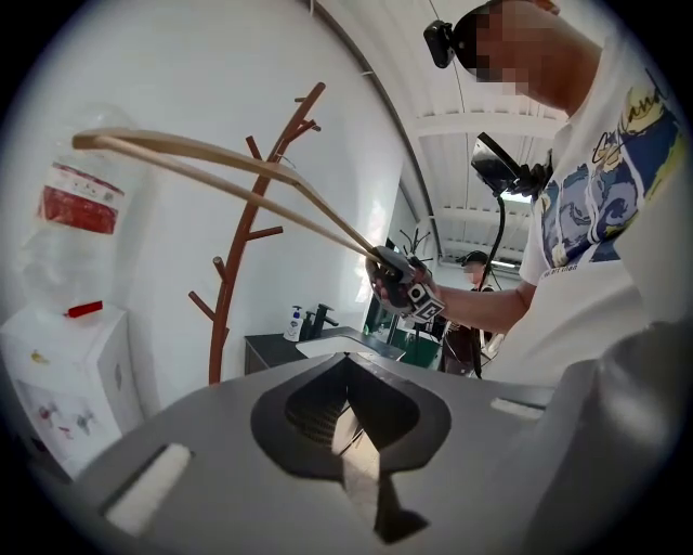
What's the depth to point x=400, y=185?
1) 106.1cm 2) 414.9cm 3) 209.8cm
3

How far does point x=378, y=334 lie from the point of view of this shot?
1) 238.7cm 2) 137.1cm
1

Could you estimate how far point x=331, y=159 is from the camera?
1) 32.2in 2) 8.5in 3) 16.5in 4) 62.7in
1

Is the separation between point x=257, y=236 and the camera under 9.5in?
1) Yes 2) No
2

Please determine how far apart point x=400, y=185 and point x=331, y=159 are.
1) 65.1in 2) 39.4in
1

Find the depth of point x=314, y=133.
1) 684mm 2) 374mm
1

